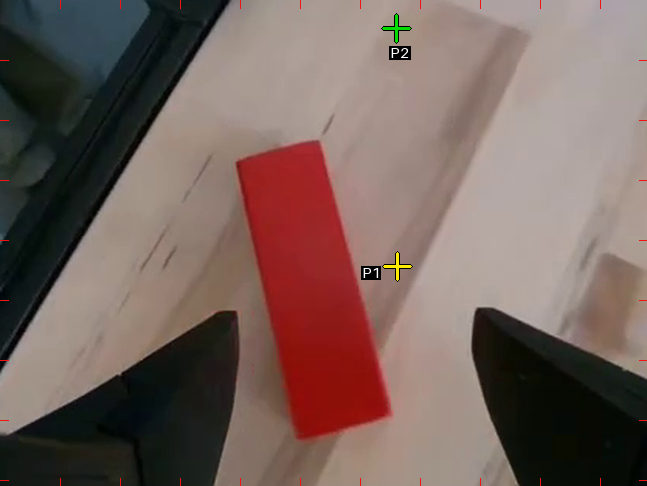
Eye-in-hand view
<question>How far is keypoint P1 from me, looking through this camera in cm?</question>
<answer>around 14.6 cm</answer>
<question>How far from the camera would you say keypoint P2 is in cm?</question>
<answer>around 16.4 cm</answer>
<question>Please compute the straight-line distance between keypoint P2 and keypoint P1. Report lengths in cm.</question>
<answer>around 7.8 cm</answer>
